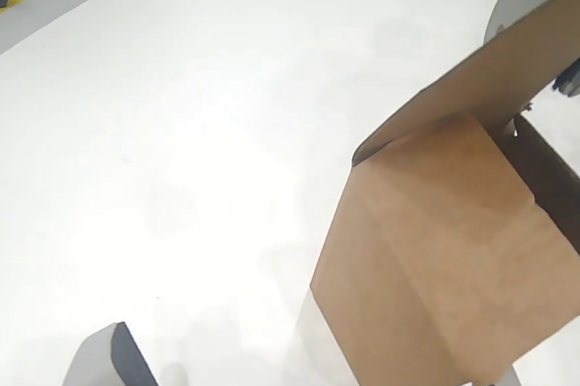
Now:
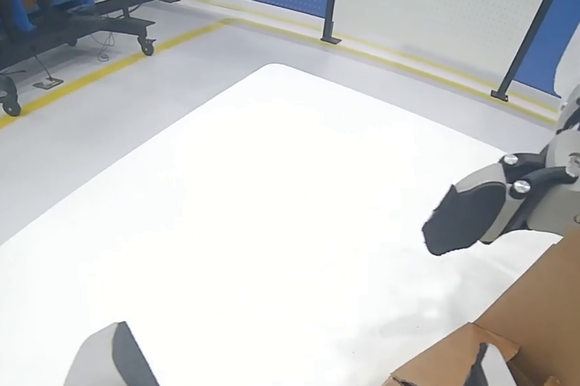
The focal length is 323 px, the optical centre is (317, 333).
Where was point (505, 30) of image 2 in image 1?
out of view
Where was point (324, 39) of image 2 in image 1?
out of view
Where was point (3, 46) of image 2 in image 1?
out of view
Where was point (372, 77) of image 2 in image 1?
out of view
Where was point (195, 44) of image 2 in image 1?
out of view
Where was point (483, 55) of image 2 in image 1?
out of view
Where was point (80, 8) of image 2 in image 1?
out of view
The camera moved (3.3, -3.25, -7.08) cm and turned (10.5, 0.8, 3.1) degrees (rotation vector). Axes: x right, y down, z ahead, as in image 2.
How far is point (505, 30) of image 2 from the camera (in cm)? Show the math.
Same point in image 1: out of view, so can't triangulate
Depth ≈ 208.1 cm
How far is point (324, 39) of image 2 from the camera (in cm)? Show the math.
Same point in image 1: out of view, so can't triangulate
Depth ≈ 250.4 cm
